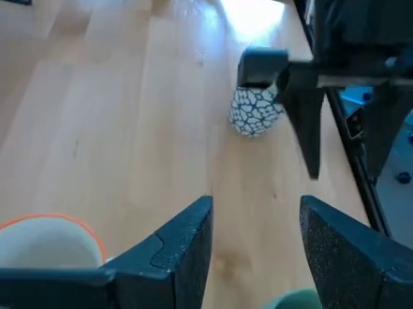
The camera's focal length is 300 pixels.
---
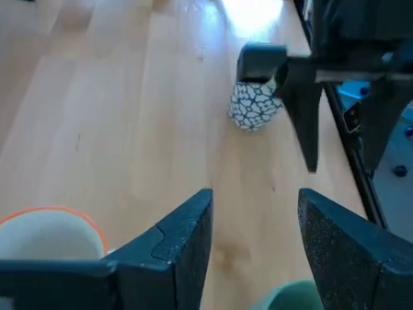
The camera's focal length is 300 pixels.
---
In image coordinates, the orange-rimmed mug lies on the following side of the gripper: left.
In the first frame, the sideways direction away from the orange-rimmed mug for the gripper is right.
